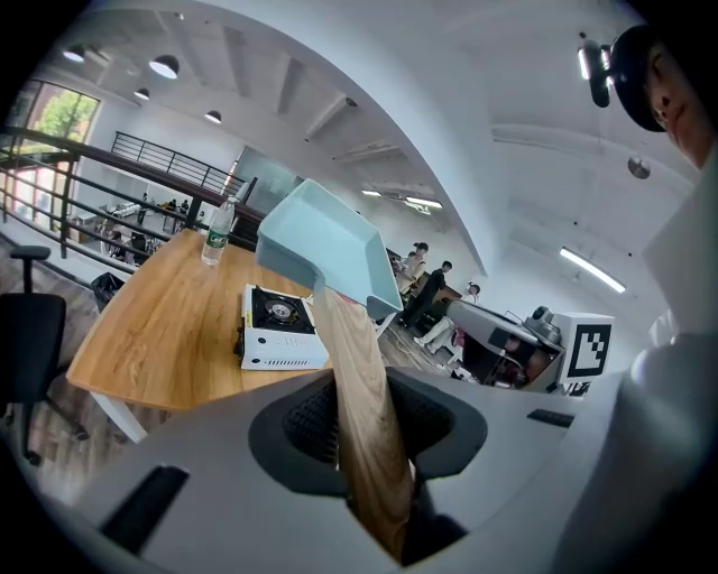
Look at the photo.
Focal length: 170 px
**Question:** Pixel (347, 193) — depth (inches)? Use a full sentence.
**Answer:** In this image, the depth of pixel (347, 193) is roughly 246.0 inches.

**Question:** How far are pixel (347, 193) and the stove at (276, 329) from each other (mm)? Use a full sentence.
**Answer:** Between pixel (347, 193) and the stove at (276, 329), the distance is 6914 millimetres.

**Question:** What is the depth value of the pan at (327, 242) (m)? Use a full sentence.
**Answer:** The camera is separated from the pan at (327, 242) by 0.229 metres.

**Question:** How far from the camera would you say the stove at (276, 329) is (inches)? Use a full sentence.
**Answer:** The stove at (276, 329) lies at roughly 18.8 inches from the camera.

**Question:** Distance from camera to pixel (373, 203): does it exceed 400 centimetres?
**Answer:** Yes

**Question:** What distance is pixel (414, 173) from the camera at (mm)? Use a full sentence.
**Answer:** From where the picture was taken, pixel (414, 173) is about 3807 millimetres away.

